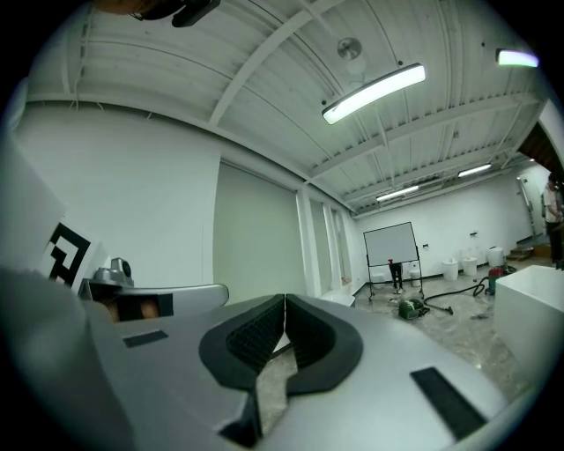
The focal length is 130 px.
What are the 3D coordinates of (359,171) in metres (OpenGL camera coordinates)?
(1.701, 1.219, -2.623)

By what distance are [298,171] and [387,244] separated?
277.6cm

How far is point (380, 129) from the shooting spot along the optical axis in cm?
130.7

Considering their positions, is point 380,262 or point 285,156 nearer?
point 285,156

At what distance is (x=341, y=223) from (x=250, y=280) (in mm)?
3132

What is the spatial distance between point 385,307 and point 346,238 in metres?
2.06

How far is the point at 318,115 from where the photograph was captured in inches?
55.75

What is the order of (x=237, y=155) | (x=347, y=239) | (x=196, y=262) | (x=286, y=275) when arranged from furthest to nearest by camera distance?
(x=347, y=239) → (x=286, y=275) → (x=237, y=155) → (x=196, y=262)

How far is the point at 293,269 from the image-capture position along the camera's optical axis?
212.4cm

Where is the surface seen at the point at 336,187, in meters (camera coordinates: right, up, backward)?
(1.363, 1.007, -3.271)

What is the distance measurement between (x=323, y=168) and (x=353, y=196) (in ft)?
5.70

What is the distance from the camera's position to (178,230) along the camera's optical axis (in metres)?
0.97

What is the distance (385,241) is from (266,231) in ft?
9.71

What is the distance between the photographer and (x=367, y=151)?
1.82 meters

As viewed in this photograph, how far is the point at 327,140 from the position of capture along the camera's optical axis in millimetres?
1843

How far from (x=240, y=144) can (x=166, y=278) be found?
186.4 cm

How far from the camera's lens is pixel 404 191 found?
2871 millimetres

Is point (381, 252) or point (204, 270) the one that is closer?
point (204, 270)

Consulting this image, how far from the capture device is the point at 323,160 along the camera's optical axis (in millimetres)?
2330

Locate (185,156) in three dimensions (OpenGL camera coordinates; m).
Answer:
(-1.041, 0.734, -1.122)

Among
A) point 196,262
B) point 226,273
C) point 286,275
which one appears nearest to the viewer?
point 196,262

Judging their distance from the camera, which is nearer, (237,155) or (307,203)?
(237,155)

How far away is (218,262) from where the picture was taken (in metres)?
1.32
